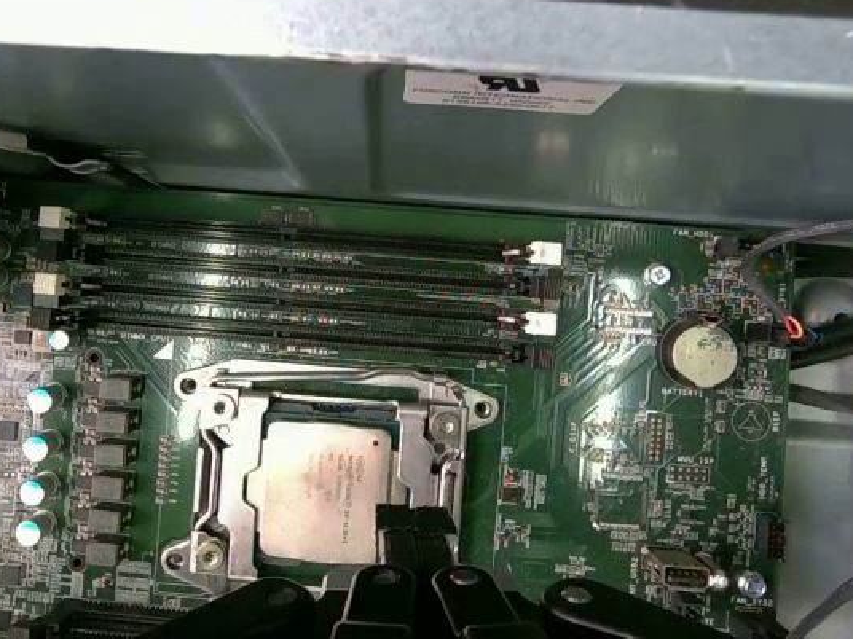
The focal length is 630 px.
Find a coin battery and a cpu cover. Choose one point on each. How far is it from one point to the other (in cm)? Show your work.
Coin battery: pixel (695, 354), depth ≈ 19.3 cm
Cpu cover: pixel (220, 424), depth ≈ 19.7 cm
Offset in the image plane ≈ 14.8 cm
Depth offset = 19.7 − 19.3 = 0.4 cm
Total distance = √(offset in the image plane² + depth offset²) = √(14.8² + 0.4²) = 14.8 cm
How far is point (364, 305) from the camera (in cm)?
20.0
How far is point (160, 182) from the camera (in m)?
0.206
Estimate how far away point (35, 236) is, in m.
0.206
